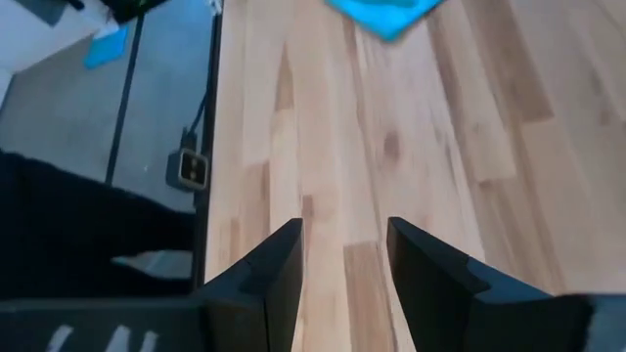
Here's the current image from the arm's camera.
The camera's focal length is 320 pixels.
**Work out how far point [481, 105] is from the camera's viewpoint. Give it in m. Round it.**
0.33 meters

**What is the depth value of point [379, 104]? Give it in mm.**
379 millimeters

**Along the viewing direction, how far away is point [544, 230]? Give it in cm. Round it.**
27 centimeters

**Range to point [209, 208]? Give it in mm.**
430 millimeters

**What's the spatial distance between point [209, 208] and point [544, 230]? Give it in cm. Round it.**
38 centimeters

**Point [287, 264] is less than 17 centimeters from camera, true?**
yes

